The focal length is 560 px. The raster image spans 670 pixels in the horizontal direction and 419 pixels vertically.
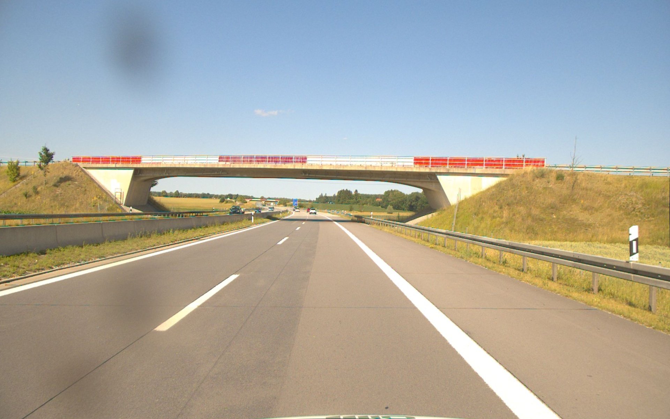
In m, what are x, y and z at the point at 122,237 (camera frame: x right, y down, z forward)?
(-8.59, 1.18, 22.21)

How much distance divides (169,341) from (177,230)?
24471 millimetres

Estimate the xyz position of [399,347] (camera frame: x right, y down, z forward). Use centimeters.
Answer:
(66, 153, 640)

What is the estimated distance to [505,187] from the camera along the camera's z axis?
2028 inches

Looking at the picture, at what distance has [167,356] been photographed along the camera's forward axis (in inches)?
230

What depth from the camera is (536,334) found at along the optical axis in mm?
7030

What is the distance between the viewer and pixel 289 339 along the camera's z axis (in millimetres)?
6743

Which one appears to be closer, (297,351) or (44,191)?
(297,351)

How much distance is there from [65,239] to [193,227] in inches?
658

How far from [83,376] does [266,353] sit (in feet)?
5.81

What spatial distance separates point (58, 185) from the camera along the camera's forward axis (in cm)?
7832

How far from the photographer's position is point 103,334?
680cm

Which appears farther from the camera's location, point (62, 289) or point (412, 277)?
point (412, 277)

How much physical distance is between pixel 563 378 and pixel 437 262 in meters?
11.5

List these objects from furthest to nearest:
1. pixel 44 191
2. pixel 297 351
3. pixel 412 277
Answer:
pixel 44 191
pixel 412 277
pixel 297 351

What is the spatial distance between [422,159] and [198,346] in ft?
181

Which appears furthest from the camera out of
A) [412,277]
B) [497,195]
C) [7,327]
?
[497,195]

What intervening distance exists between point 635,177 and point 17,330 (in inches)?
2028

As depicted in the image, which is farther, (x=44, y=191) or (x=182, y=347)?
(x=44, y=191)

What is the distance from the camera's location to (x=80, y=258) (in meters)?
15.9

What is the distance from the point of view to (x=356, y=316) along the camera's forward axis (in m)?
8.19

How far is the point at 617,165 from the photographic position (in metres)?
50.6

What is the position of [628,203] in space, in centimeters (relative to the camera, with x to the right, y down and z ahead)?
(2339, -24, 4579)
